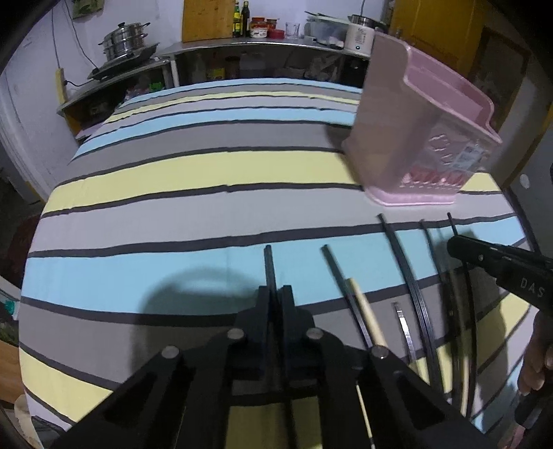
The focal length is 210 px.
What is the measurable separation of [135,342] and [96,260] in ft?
0.247

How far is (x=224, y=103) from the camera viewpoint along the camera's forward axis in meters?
0.257

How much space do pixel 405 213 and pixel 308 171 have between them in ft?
0.321

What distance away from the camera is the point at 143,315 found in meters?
0.112

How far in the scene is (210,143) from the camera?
19.7 centimetres

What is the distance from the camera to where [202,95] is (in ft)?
0.936

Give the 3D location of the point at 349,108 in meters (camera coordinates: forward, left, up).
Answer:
(0.273, -0.118, 0.199)

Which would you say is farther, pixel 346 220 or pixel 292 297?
pixel 346 220

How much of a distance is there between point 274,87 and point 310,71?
1068mm

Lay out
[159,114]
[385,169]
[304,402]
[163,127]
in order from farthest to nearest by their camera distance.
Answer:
1. [159,114]
2. [163,127]
3. [385,169]
4. [304,402]

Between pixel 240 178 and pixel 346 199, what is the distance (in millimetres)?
91

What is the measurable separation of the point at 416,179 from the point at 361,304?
0.409 feet

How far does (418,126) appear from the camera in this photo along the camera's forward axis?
0.107 meters

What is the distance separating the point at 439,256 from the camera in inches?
5.69

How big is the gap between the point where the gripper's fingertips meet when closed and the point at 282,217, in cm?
5.5

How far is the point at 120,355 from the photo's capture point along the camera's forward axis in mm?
95

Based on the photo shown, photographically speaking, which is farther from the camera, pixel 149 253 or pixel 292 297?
pixel 149 253

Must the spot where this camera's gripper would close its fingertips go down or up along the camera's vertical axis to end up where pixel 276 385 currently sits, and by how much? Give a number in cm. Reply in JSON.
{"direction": "down", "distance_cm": 4.9}

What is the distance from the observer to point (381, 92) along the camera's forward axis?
0.418ft

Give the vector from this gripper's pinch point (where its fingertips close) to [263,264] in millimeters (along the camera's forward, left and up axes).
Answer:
(5, 6, 17)

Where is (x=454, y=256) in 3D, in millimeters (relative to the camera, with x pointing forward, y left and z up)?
(133, -156, -17)

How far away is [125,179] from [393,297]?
25.4 cm

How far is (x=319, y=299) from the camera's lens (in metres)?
0.125

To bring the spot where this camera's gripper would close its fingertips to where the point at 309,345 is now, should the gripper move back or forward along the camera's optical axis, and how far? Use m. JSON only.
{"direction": "back", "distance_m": 0.056}

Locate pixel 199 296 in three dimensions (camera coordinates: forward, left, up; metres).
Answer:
(0.122, 0.046, -0.037)

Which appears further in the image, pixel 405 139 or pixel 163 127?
pixel 163 127

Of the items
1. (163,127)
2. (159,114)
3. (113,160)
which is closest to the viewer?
(113,160)
